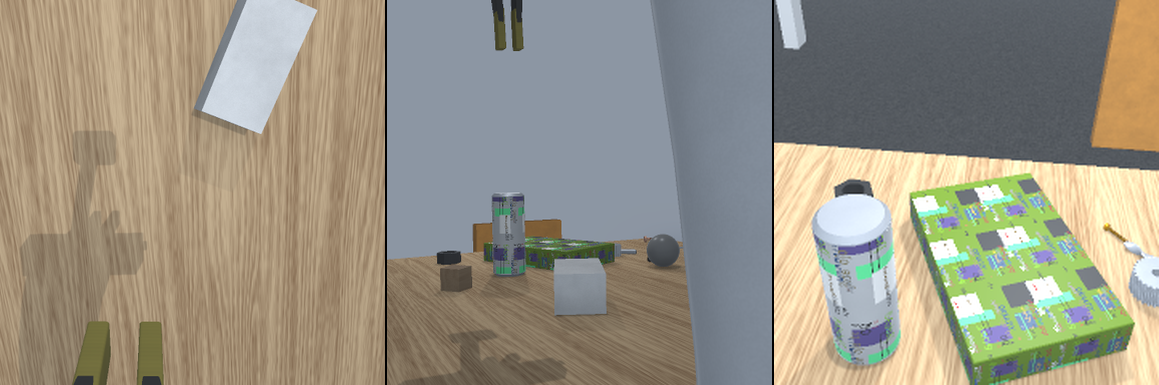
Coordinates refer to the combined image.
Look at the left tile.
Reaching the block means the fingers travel 10.0cm to the right, 10.0cm up and 24.9cm forward.
